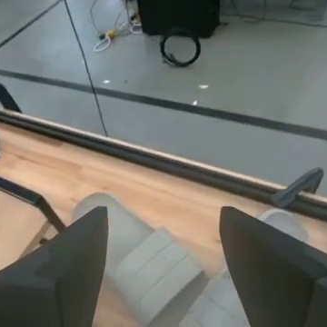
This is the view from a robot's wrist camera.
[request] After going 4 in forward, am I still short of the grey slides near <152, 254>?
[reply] yes
